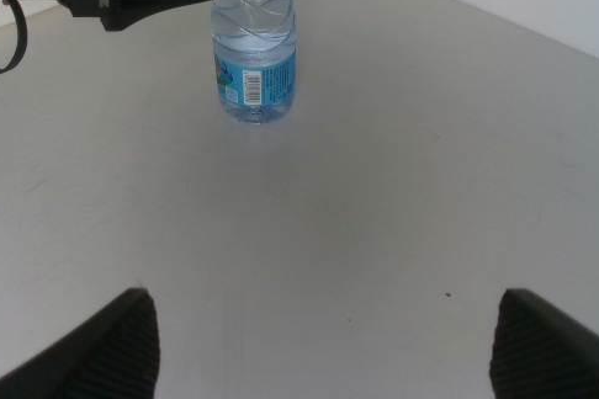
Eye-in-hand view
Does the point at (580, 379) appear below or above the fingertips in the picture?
Below.
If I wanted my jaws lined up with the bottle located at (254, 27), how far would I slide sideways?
1.5 in left.
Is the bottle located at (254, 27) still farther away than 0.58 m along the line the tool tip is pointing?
No.
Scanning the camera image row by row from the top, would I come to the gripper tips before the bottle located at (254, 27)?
No.
